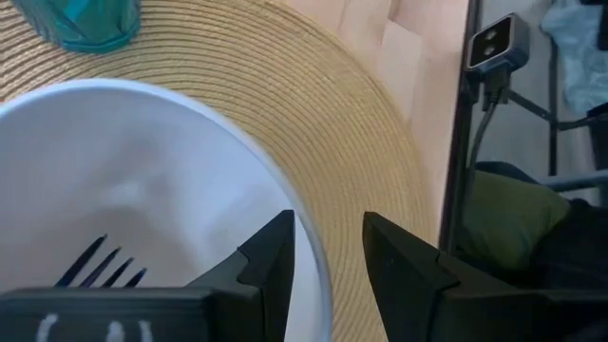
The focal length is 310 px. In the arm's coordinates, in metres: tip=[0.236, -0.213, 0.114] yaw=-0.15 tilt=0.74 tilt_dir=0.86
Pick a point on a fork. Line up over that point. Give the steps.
Fork: at (87, 255)
Where the gripper would land: (249, 241)
Gap right in the picture ≈ -0.091 m
Gap up in the picture ≈ -0.010 m
Picture right, in the arm's axes = (cos(yaw), sin(yaw)) = (cos(-0.15), sin(-0.15)) = (0.989, -0.149)
Picture up, in the arm's axes = (-sin(yaw), cos(yaw)) = (0.149, 0.989)
Move = gap right × picture right + gap up × picture up = -0.091 × (0.989, -0.149) + (-0.010) × (0.149, 0.989) = (-0.091, 0.004) m
Goal = tip + move = (0.236, -0.213) + (-0.091, 0.004) = (0.145, -0.209) m
Length of the move = √((-0.091)² + 0.004²) = 0.091 m
Already lined up (within 0.02 m)? 0.091 ≥ 0.02, so no
